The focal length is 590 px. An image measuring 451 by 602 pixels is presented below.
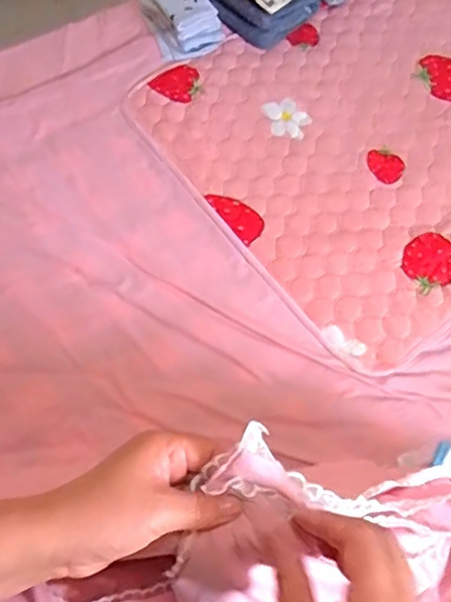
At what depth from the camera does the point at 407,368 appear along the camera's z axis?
0.92m

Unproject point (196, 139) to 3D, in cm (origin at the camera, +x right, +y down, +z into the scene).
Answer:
(-5.3, -29.2, 105.7)

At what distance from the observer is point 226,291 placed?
945mm

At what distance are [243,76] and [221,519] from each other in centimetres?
96.6

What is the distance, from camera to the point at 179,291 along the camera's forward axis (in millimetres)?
932

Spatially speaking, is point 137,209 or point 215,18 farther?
point 215,18

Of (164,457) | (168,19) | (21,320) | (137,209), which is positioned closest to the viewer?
(164,457)

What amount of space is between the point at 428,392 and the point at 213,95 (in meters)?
0.66

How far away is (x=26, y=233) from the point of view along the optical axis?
0.96 m

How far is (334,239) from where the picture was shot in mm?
1005

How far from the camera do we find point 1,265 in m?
0.93

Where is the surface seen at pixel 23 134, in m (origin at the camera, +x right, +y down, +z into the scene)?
(-0.360, -0.297, 1.034)

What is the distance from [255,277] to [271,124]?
0.32 metres

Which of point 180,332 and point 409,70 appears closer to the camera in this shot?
point 180,332

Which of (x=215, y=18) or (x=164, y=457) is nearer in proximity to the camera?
(x=164, y=457)

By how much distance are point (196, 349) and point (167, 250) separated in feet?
0.57

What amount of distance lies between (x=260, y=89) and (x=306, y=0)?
7.73 inches

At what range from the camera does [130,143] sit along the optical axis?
105.5 centimetres

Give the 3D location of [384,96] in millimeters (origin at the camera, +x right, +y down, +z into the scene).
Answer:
(310, -399, 1144)

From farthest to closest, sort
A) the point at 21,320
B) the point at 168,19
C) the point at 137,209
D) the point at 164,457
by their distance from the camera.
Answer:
the point at 168,19 → the point at 137,209 → the point at 21,320 → the point at 164,457

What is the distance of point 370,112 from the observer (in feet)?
3.70

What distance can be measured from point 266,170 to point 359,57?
339 mm

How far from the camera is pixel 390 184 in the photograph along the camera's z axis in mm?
1069
